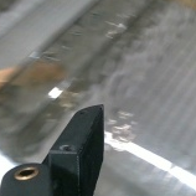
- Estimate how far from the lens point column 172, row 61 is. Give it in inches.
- 10.3 inches
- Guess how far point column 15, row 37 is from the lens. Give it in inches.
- 13.1 inches
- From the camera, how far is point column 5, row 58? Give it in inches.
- 12.4 inches
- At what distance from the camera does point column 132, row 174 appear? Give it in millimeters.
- 207 millimeters
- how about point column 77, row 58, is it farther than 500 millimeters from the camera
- no
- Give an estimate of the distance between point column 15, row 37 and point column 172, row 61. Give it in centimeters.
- 18.6 centimeters
